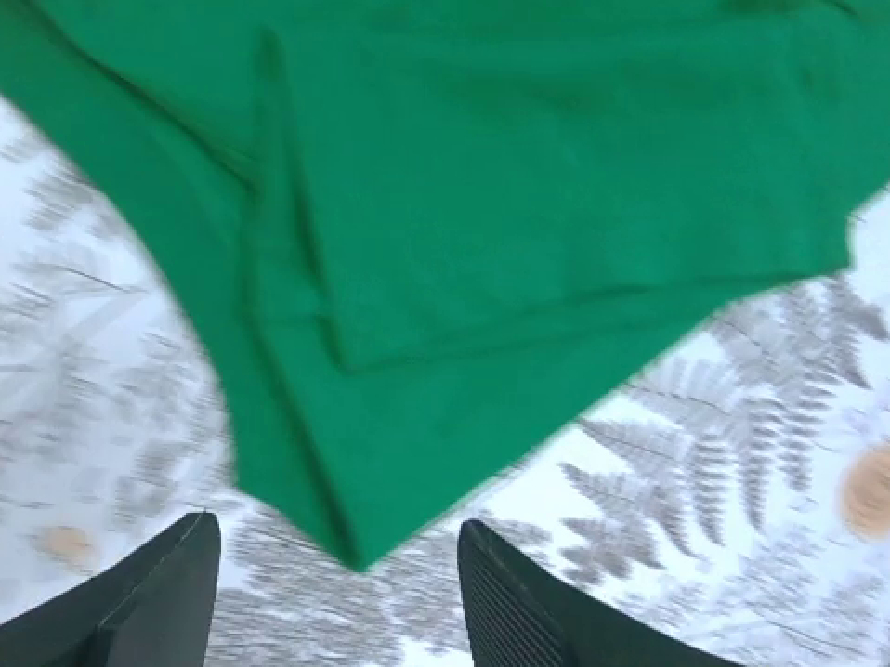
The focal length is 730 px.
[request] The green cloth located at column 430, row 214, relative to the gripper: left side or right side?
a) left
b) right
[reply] b)
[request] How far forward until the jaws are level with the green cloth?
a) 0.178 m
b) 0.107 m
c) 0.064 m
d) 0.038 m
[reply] b)
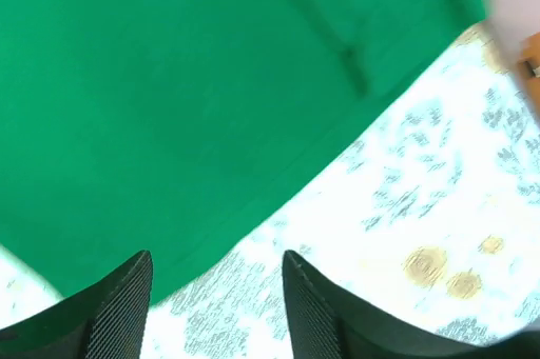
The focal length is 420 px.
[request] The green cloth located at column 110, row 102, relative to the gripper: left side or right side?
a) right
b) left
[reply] b)
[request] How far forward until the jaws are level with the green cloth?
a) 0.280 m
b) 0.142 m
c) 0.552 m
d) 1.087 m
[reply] b)
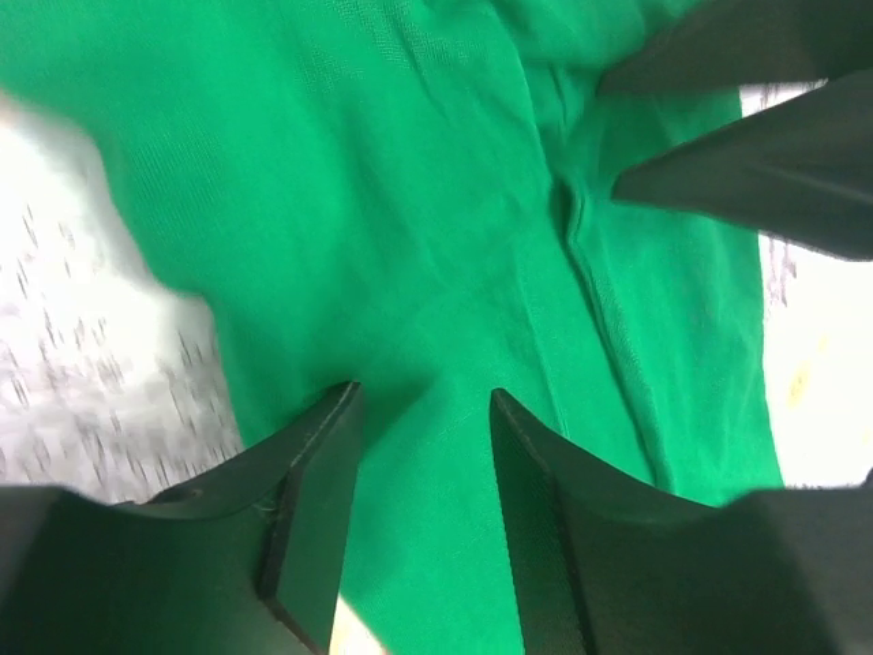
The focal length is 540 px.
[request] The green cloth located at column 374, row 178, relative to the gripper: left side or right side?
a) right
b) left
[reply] b)
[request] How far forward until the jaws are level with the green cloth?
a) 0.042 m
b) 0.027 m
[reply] a)
